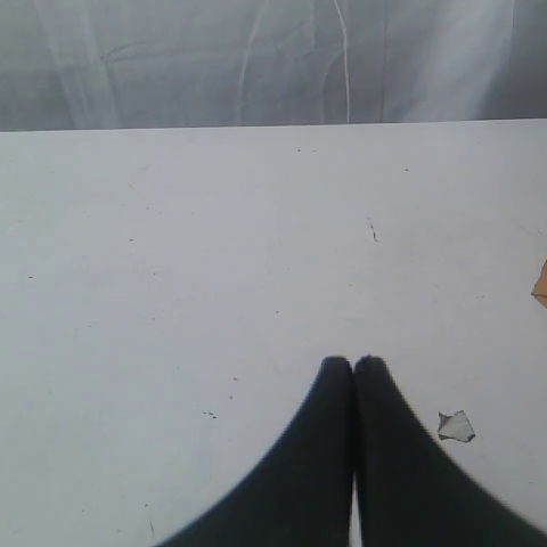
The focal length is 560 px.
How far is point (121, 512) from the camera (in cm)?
27.0
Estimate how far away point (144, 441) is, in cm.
30.5
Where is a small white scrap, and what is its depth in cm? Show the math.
Pixel: (457, 427)
Opposite edges: (438, 426), (472, 426)
Span in pixels = 472 - 438 = 34 px
Real span ≈ 1.9 cm
Distance = focal length × real span / span in pixels = 560 × 1.9 / 34 = 31.3 cm
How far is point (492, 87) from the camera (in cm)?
74.5
